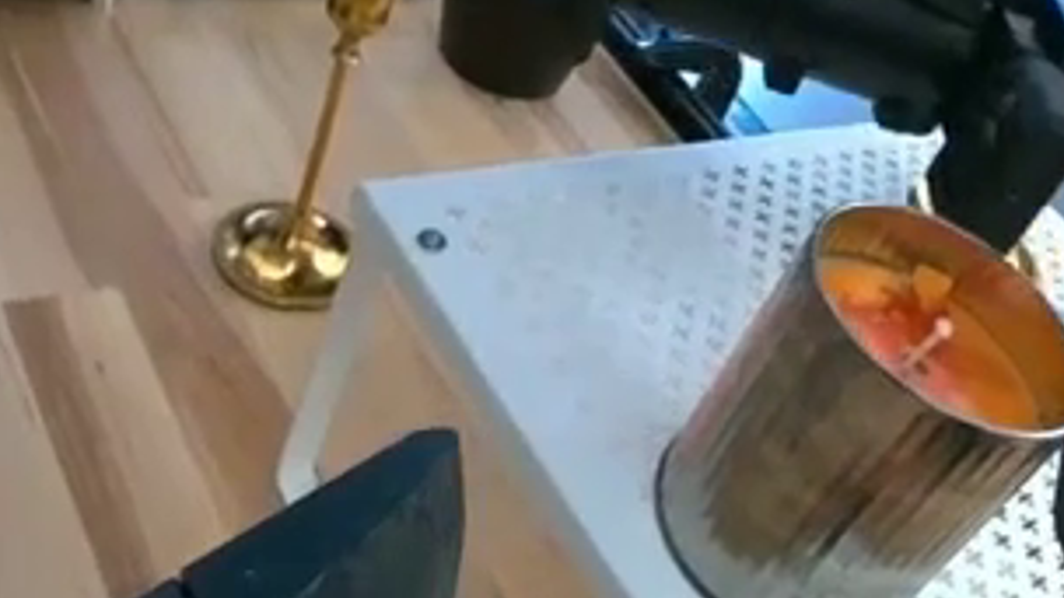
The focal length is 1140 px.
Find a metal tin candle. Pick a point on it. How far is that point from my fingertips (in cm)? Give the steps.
Where the fingertips would meet: pixel (787, 468), depth ≈ 10.9 cm
Metal tin candle: pixel (883, 435), depth ≈ 24.5 cm
Ahead = object depth - fingertip depth = 24.5 - 10.9 = 13.6 cm
Right of the fingertips ≈ 3.4 cm
Down from the fingertips ≈ 1.6 cm
Straight-line distance = √(ahead² + right² + down²) = √(13.6² + 3.4² + 1.6²) = 14.1 cm
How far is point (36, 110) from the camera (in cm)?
52.9
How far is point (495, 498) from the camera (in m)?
0.478
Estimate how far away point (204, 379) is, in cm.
46.2
